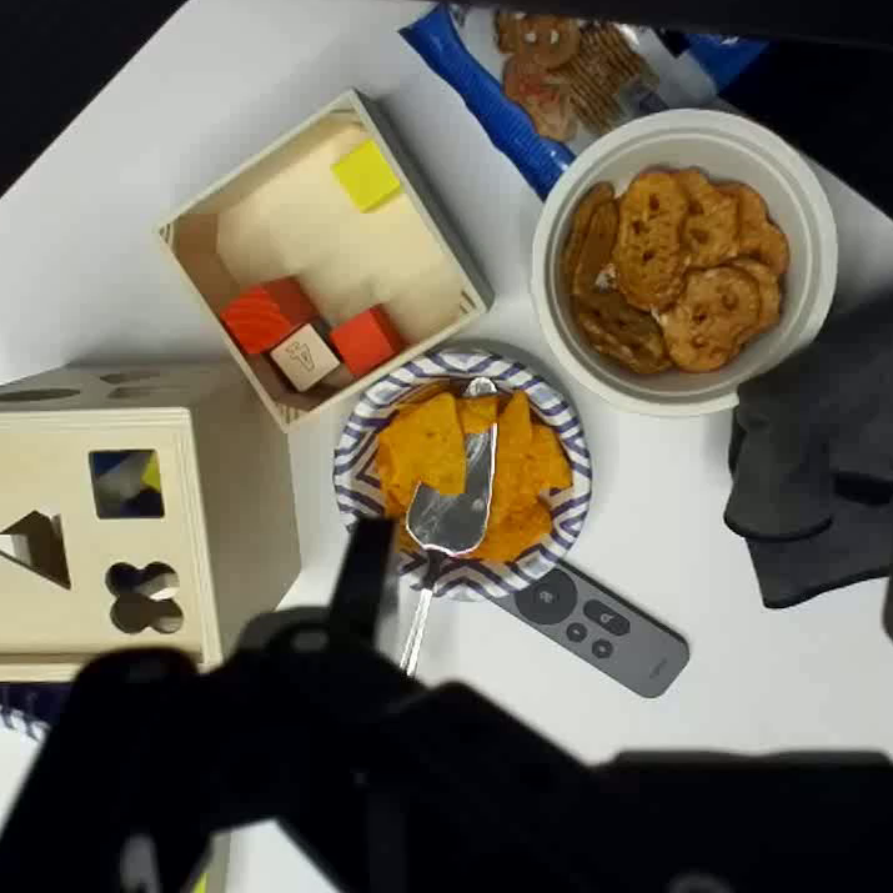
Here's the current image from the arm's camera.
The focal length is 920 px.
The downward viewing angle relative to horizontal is 74°.
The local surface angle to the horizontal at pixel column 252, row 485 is 90°.
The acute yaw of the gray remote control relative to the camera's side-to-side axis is 32°.
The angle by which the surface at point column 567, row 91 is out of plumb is 83°.
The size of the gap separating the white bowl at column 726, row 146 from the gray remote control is 12.2 cm.
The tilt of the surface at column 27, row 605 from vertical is 86°.
